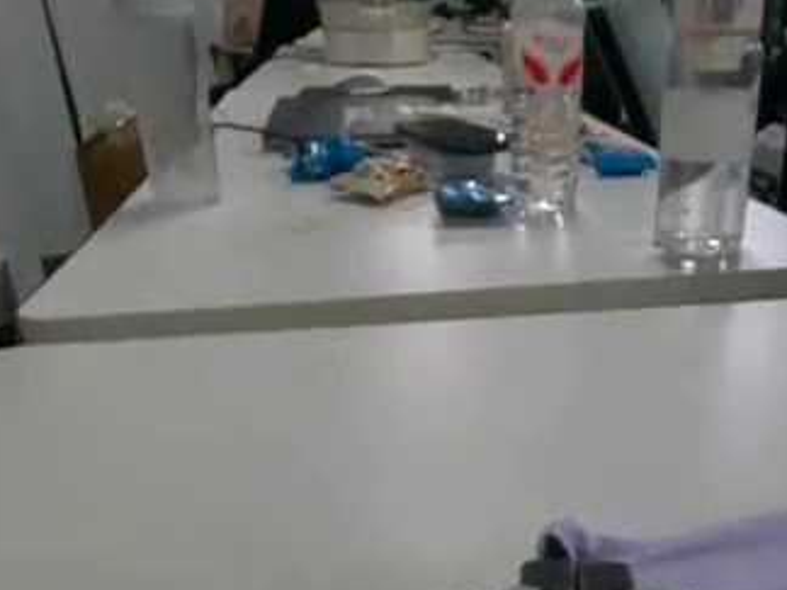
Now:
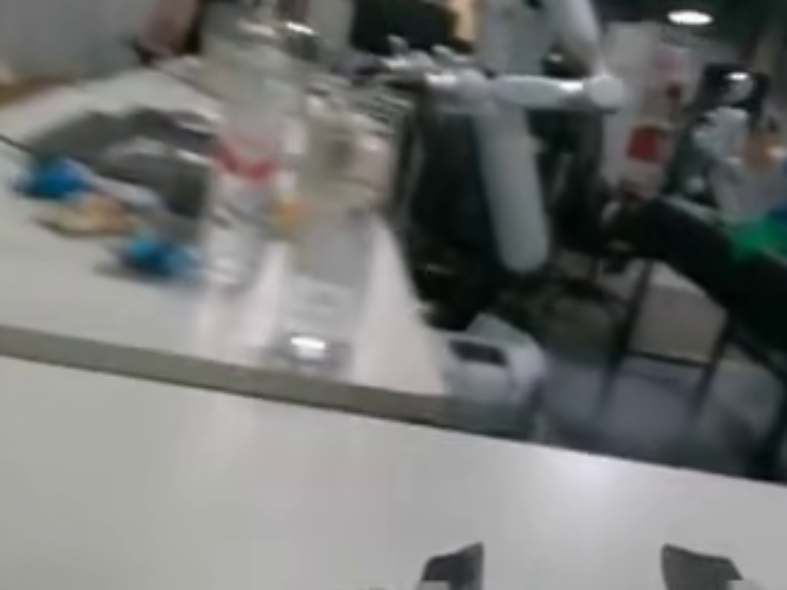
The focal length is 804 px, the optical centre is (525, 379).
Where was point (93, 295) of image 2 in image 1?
[450, 248]
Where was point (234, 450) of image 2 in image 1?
[754, 357]
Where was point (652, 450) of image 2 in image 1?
out of view
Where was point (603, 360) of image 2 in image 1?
hidden
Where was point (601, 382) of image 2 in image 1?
hidden
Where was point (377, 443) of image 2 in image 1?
out of view
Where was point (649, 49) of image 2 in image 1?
out of view
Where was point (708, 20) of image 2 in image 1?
out of view
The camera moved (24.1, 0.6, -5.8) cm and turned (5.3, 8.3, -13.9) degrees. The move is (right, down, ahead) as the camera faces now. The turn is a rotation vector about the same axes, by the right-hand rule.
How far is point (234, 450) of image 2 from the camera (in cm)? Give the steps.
In image 1: (754, 357)
Lens distortion: small
Corrected for the turn = (754, 357) rotated by (-5.3, -8.3, 13.9) degrees = (624, 471)
Parallax in x = 624 - 234 = 390 px
Pixels from centre = 624 - 525 = 99 px
Depth = (focal length · move right - pixels from centre · move ahead) / parallax = (804 · 24.1 - 99 · (-5.8)) / 390 = (19376.4 - (-574.2)) / 390 = 19950.6 / 390 = 51.2 cm
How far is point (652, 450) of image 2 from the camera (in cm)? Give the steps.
In image 1: out of view, so can't triangulate
Depth ≈ 281.2 cm
